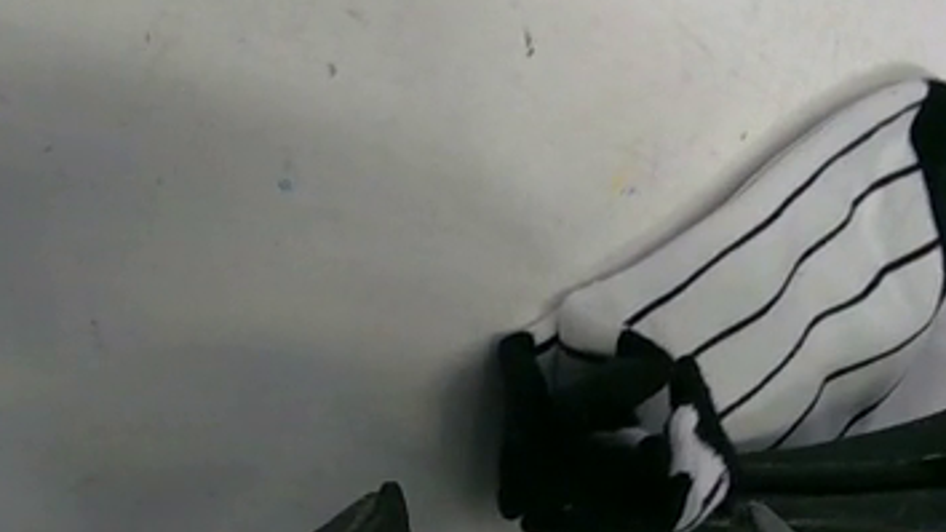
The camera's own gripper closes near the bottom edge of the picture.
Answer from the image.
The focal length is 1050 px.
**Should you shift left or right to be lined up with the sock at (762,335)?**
right

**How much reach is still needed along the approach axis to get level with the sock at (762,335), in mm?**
74 millimetres

